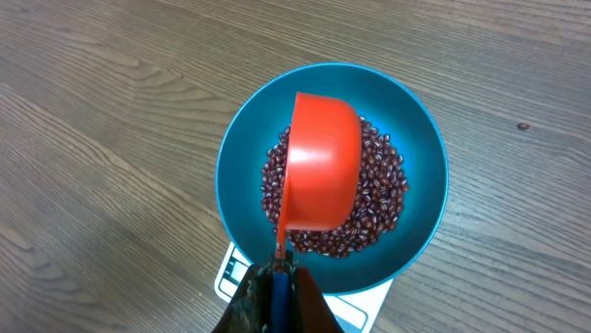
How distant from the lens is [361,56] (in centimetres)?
34.3

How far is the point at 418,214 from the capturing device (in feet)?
0.783

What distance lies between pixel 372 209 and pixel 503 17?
0.238 m

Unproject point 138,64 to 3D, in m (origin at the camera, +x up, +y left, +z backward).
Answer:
(0.136, 0.211, -0.416)

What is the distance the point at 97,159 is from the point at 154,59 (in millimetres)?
150

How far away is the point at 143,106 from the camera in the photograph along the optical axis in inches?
15.78

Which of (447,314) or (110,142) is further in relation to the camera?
(110,142)

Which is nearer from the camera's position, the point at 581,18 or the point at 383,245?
the point at 383,245

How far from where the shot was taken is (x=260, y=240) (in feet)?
0.843

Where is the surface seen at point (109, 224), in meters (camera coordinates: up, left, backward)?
(-0.071, 0.230, -0.381)

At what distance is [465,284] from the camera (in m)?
0.281

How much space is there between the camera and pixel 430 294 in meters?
0.286

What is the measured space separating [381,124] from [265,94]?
103mm

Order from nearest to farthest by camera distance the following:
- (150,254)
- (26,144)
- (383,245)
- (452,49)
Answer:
(383,245) < (452,49) < (150,254) < (26,144)

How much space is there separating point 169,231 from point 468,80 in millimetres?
356

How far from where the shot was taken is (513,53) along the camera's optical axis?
1.004 feet

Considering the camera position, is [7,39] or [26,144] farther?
[7,39]

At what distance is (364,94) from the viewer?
10.19 inches

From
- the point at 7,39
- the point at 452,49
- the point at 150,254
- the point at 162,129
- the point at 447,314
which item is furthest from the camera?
the point at 7,39

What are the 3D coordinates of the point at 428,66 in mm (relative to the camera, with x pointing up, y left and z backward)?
(102, -135, -324)

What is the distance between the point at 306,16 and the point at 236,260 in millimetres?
284

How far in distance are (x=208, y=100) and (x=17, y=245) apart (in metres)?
0.329

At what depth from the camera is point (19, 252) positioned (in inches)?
16.05
